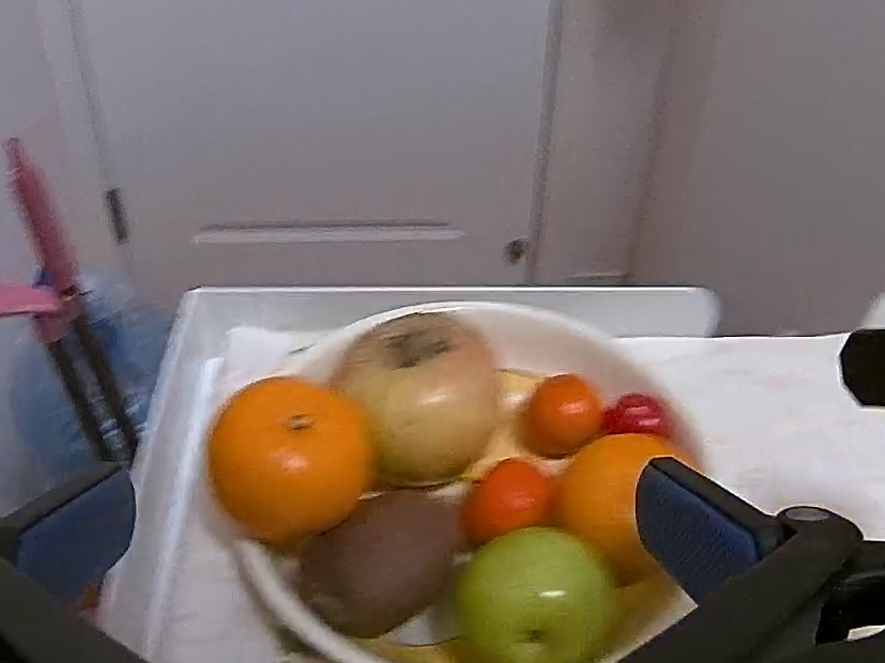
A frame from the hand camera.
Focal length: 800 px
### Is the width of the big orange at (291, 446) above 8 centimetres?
no

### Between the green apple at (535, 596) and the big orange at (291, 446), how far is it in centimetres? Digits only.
9.6

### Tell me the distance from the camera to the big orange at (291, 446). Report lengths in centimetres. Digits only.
26.7

